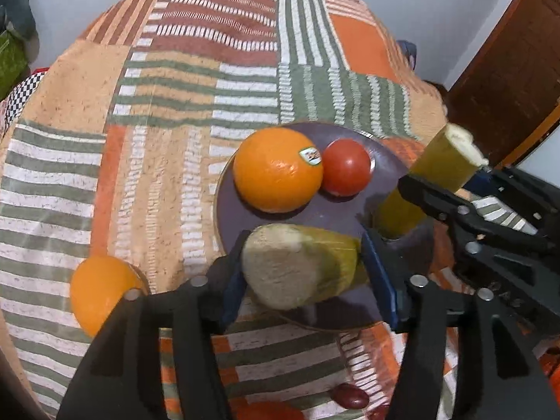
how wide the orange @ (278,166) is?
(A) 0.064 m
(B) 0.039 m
(A) 0.064 m
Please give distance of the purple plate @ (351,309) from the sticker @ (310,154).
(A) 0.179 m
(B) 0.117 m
(B) 0.117 m
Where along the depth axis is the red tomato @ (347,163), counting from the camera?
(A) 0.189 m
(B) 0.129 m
(A) 0.189 m
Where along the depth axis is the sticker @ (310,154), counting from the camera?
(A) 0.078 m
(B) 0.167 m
(B) 0.167 m
